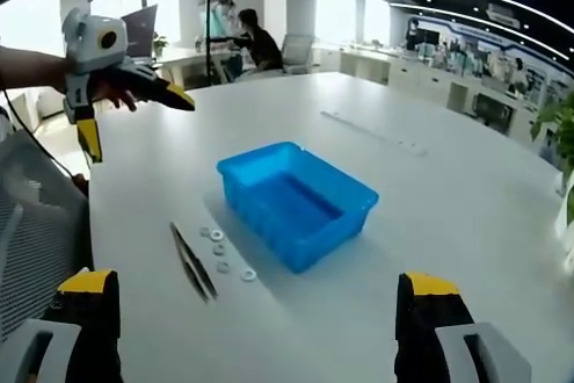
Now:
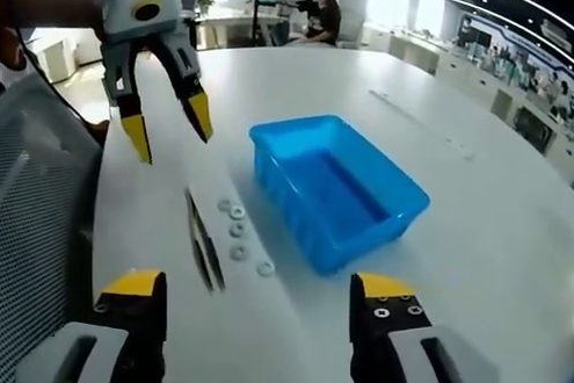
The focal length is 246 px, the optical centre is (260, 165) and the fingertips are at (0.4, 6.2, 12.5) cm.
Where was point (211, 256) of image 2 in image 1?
[201, 273]
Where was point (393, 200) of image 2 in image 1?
[347, 202]
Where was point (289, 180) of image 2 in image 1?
[256, 201]
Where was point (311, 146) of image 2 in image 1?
[272, 171]
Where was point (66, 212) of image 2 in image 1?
[66, 256]
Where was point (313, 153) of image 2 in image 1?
[275, 177]
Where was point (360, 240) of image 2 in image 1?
[322, 239]
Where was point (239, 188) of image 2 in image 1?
[215, 215]
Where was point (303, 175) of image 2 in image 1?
[268, 195]
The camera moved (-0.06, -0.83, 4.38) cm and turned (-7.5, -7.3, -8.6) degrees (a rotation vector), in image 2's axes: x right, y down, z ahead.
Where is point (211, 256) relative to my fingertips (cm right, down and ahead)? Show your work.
Same point in image 1: (201, 273)
Lens distortion: too large to triangulate
Depth by eye ≈ 19.7 cm
Right of the camera ≈ -4.3 cm
Down from the camera ≈ 7.8 cm
From the fingertips = (right, down, depth) - fingertips = (-4.3, 7.8, 19.7) - (0.4, 6.2, 12.5) = (-4.7, 1.6, 7.2) cm
Would closing now pinch that exact spot? no
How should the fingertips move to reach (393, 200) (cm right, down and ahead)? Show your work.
Same point in image 1: (347, 202)
Lens distortion: too large to triangulate
Depth by eye ≈ 22.7 cm
Right of the camera ≈ 13.8 cm
Down from the camera ≈ 3.6 cm
From the fingertips = (right, down, depth) - fingertips = (13.8, 3.6, 22.7) - (0.4, 6.2, 12.5) = (13.4, -2.6, 10.2) cm
Would closing now pinch that exact spot? no
